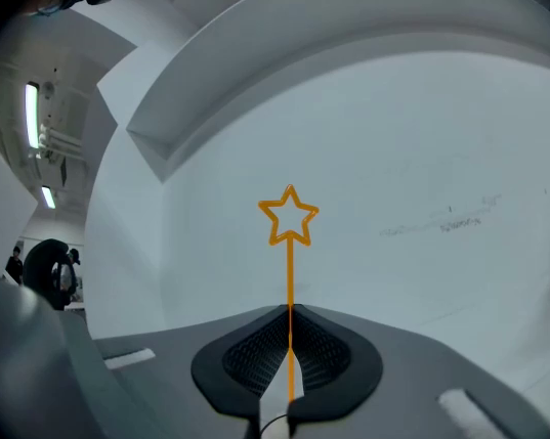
Looking through the camera, the point at (364,253) is about 5.4 inches away.
The range from the camera to the point at (262,158) is 9.0 inches.
Along the camera's viewing axis, the star at (290,218) is 7.3 inches out.
The range from the camera to the point at (320,272) is 6.1 inches.
Comparing the point at (311,271) and the point at (381,280), the smaller distance from the camera belongs to the point at (381,280).
From the viewpoint of this photo, the point at (264,213) is 8.1 inches away.
